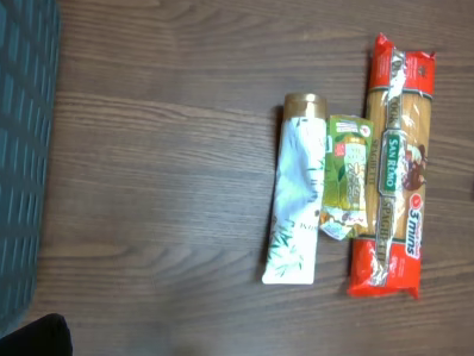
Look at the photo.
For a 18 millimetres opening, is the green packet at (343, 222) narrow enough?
No.
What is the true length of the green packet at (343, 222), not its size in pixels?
Looks like 140 millimetres.
